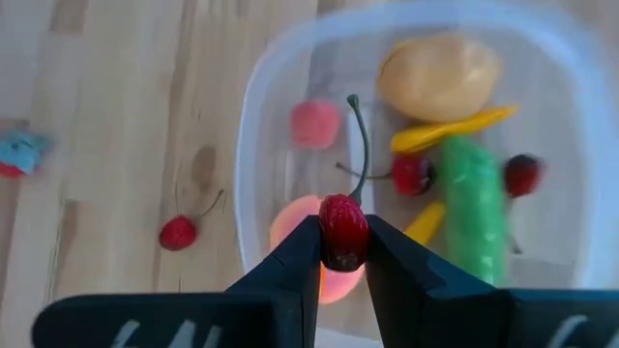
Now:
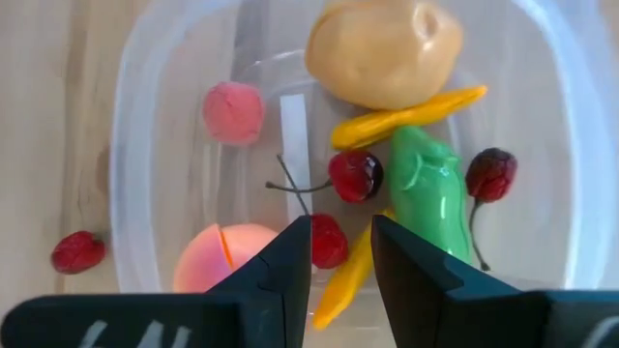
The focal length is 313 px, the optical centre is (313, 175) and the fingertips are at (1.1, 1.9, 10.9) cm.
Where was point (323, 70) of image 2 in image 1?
[392, 91]
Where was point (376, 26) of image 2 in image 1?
[435, 60]
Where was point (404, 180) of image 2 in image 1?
[454, 177]
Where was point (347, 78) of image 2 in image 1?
[411, 98]
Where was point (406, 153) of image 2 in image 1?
[454, 156]
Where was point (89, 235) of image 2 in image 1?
[187, 219]
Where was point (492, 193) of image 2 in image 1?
[524, 189]
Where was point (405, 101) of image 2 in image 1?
[454, 116]
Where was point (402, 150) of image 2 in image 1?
[451, 153]
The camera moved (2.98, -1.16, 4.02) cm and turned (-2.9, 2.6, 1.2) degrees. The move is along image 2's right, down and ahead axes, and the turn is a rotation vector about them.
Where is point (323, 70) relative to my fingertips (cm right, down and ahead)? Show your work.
Match in image 1: (392, 91)
Lens distortion: small
With the camera's turn undone = (392, 91) rotated by (2.9, -2.6, -1.2) degrees = (376, 73)
Disparity in x = 376 − 323 = 53 px
Pixels from centre = 376 − 313 = 63 px
Depth = (focal length × move right − pixels from centre × move ahead) / disparity = (313 × 2.98 − 63 × 4.02) / 53 = (932.74 − 253.26) / 53 = 679.48 / 53 = 12.8 cm
Right of the camera = (x − centre x) × depth / focal length = (323 − 313) × 12.8 / 313 = 0.4 cm
Down from the camera = (y − centre y) × depth / focal length = (70 − 175) × 12.8 / 313 = -4.3 cm
Offset = (right, down, depth) − fingertips = (0.4, -4.3, 12.8) − (1.1, 1.9, 10.9) = (-0.7, -6.2, 1.9) cm
Between the fingers? no
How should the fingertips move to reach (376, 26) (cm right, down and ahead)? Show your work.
Match in image 1: (435, 60)
Lens distortion: small
With the camera's turn undone = (435, 60) rotated by (2.9, -2.6, -1.2) degrees = (419, 41)
Disparity in x = 419 − 376 = 43 px
Pixels from centre = 419 − 313 = 106 px
Depth = (focal length × move right − pixels from centre × move ahead) / disparity = (313 × 2.98 − 106 × 4.02) / 43 = (932.74 − 426.12) / 43 = 506.62 / 43 = 11.8 cm
Right of the camera = (x − centre x) × depth / focal length = (376 − 313) × 11.8 / 313 = 2.4 cm
Down from the camera = (y − centre y) × depth / focal length = (26 − 175) × 11.8 / 313 = -5.6 cm
Offset = (right, down, depth) − fingertips = (2.4, -5.6, 11.8) − (1.1, 1.9, 10.9) = (1.3, -7.5, 0.9) cm
Between the fingers? no
